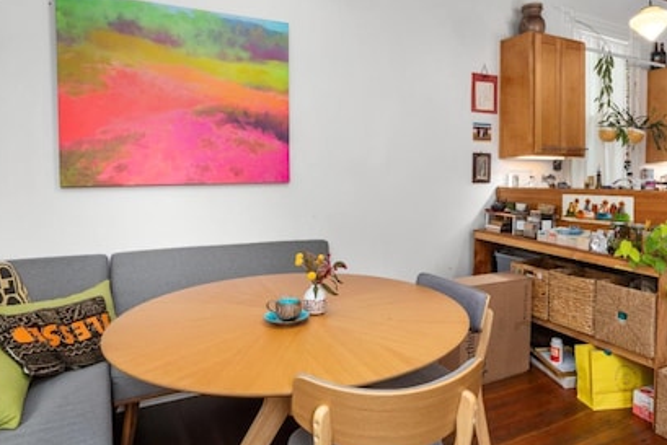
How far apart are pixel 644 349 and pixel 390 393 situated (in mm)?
2003

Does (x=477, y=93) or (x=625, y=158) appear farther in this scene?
(x=625, y=158)

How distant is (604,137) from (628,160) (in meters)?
0.82

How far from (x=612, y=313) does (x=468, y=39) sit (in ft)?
7.18

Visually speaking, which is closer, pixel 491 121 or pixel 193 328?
pixel 193 328

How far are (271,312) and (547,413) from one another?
5.72 ft

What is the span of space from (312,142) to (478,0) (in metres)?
1.82

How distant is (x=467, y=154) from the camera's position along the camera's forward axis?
3.57m

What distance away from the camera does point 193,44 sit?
8.53 feet

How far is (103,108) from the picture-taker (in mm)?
2462

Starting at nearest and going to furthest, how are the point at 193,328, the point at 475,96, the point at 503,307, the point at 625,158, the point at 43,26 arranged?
the point at 193,328, the point at 43,26, the point at 503,307, the point at 475,96, the point at 625,158

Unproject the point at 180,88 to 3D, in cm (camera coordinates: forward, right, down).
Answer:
(259, -83, -74)

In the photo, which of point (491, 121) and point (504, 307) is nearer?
point (504, 307)

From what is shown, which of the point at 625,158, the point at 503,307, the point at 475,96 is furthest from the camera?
the point at 625,158

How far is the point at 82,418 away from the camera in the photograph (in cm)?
174

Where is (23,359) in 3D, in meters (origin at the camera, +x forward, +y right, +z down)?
(2.04, -1.23, 0.54)

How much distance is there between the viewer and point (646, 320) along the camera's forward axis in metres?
2.37

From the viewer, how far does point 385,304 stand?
1944mm

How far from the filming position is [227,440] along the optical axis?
2.40 metres

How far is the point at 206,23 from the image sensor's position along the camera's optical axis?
2.61 meters

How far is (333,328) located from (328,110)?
1741 mm

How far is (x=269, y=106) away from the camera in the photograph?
2.81 m

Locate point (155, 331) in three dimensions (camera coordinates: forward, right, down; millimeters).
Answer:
(1672, -591, 360)
